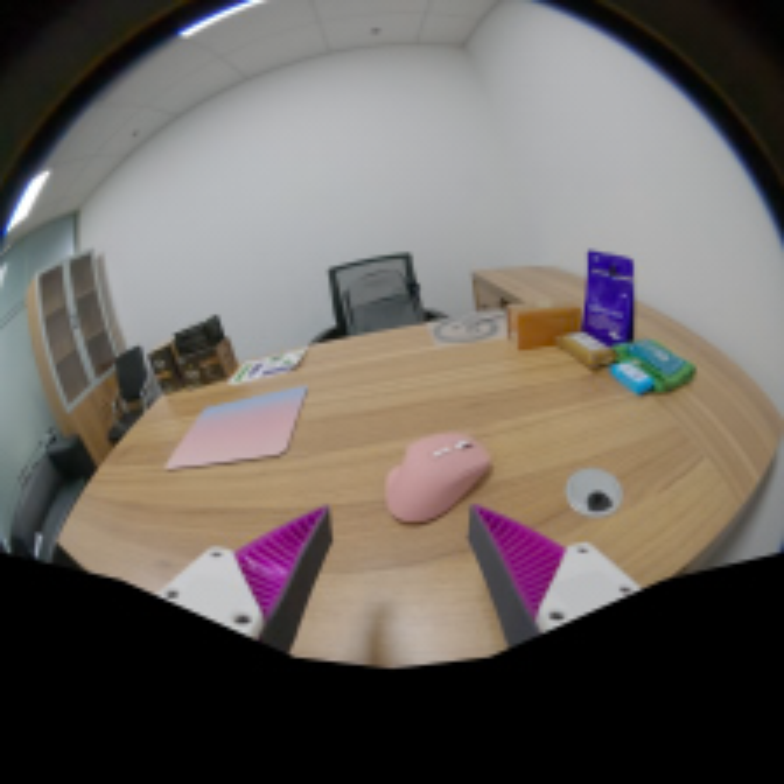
gripper opening for the pink mouse (cm) = 7.3
